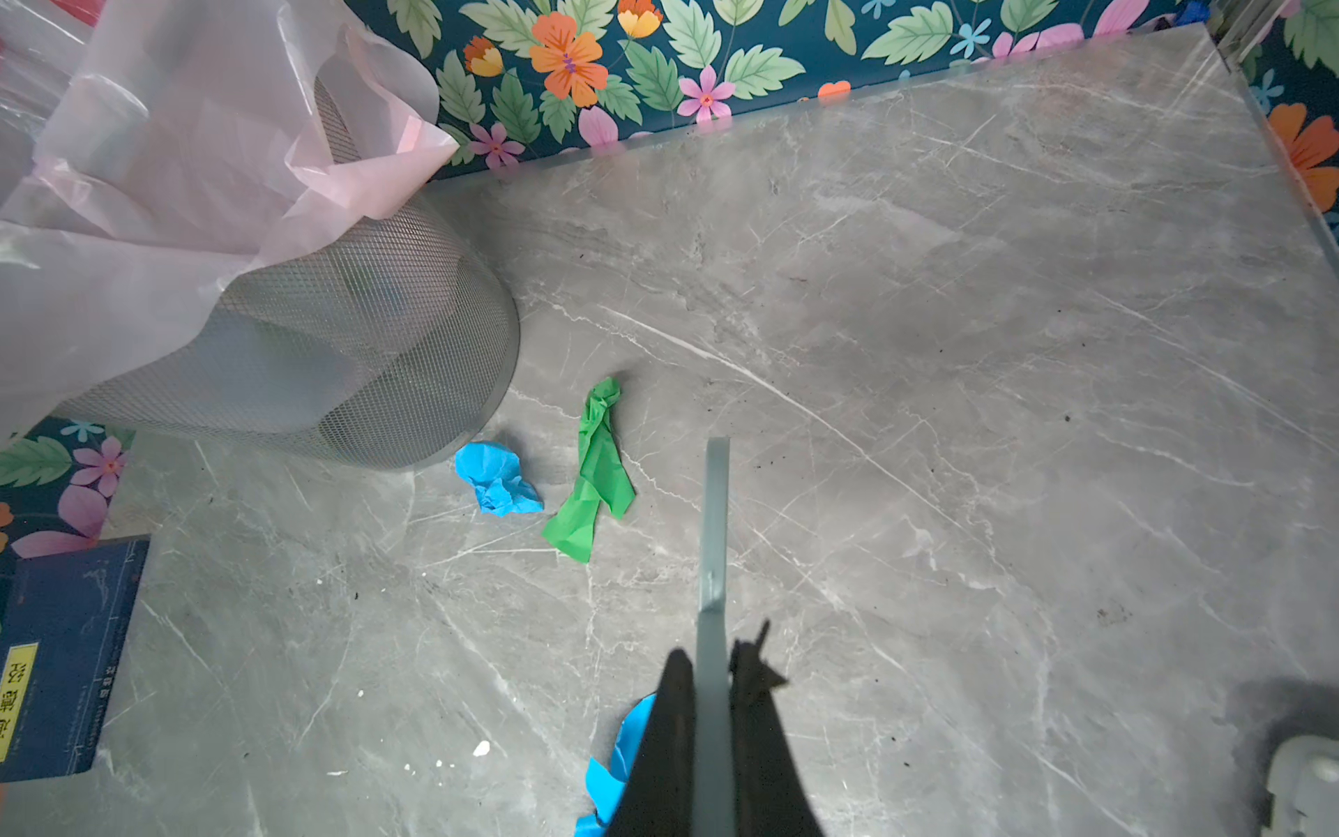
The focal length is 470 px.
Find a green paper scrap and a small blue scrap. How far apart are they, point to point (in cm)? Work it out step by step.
Green paper scrap: pixel (602, 480), depth ≈ 37.3 cm
Small blue scrap: pixel (485, 463), depth ≈ 38.9 cm
Difference across the image ≈ 10.1 cm
Depth difference = 38.9 - 37.3 = 1.6 cm
Total distance = √(difference across the image² + depth difference²) = √(10.1² + 1.6²) = 10.2 cm
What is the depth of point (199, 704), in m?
0.406
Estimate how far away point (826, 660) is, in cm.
31.5
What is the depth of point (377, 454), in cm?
37.5
